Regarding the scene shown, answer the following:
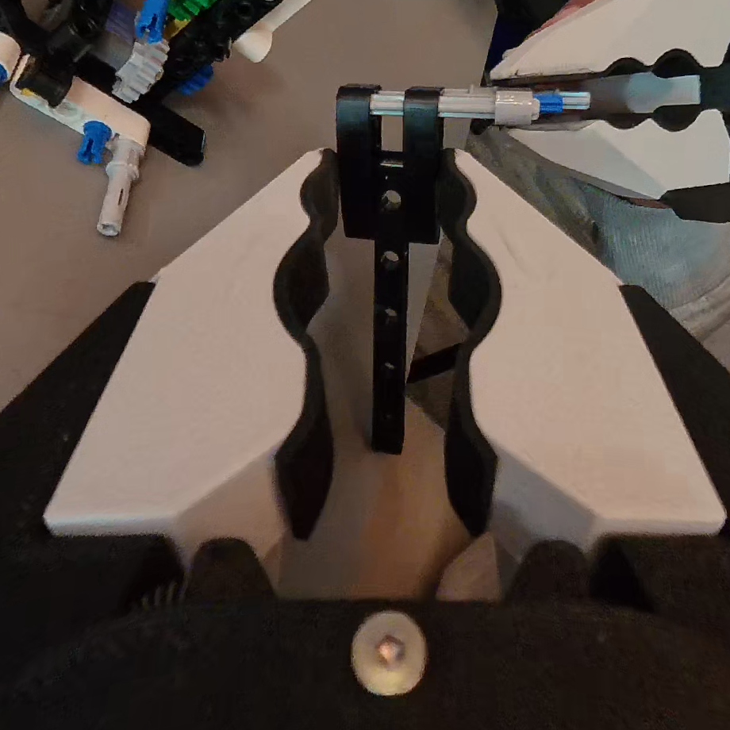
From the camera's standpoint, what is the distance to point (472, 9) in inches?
16.22

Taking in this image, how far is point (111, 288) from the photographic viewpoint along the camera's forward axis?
14.2 centimetres

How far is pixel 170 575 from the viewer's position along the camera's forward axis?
70mm

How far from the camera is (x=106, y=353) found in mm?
86

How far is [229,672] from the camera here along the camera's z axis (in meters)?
0.057
